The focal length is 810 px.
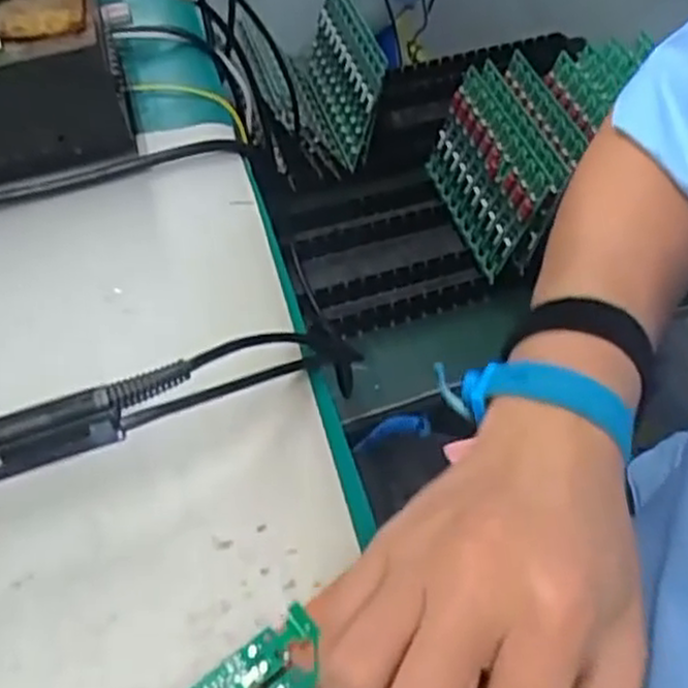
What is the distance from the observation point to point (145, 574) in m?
0.32

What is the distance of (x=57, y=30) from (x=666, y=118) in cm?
30.1

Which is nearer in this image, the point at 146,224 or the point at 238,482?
the point at 238,482

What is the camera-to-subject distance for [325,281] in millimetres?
779

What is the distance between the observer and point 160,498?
0.34 m

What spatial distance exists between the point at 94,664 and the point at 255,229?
21.9 cm

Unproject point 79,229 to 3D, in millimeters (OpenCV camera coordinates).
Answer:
(-133, -58, 413)

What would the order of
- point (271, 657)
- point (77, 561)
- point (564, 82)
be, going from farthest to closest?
point (564, 82)
point (77, 561)
point (271, 657)

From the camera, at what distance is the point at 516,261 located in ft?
2.31

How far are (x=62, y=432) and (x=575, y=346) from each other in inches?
7.92

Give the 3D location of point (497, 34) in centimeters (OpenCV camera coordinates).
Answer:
(45.2, -91.2, 228.7)

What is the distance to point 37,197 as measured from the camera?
1.373ft

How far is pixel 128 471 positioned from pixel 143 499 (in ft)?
0.05

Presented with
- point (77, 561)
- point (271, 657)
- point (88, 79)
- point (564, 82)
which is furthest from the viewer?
point (564, 82)

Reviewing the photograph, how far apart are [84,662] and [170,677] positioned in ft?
0.10

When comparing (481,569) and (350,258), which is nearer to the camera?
(481,569)

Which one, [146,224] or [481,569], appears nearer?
[481,569]

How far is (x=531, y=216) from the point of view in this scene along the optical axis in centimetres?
65.2

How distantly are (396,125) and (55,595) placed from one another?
635mm

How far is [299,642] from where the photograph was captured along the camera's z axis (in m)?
0.29

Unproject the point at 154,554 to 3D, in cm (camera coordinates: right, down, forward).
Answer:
(-7.3, 8.0, 32.5)

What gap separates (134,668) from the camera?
300 mm

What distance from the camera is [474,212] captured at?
2.357ft
